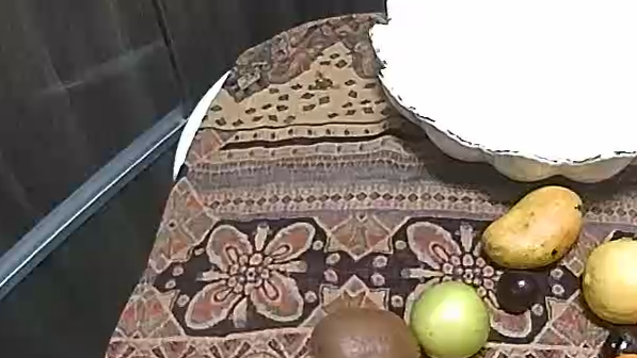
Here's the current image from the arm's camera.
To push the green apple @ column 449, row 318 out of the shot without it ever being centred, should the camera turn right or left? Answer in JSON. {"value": "left"}
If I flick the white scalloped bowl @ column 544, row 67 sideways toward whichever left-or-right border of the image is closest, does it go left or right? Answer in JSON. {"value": "right"}
